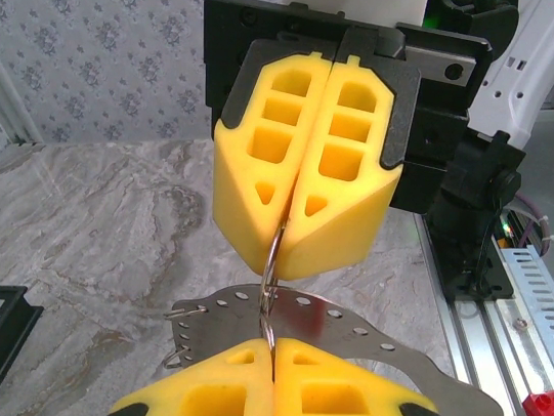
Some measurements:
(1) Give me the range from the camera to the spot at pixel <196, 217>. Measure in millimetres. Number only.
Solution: 561
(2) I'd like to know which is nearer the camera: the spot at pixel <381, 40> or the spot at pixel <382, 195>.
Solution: spot at pixel <382, 195>
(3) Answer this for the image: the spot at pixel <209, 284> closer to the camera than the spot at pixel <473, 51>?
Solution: no
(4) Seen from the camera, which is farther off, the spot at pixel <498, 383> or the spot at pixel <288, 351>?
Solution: spot at pixel <498, 383>
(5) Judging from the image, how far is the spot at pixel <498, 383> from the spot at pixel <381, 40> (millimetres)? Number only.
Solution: 360
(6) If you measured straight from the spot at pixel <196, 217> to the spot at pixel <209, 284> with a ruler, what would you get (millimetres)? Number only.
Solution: 121
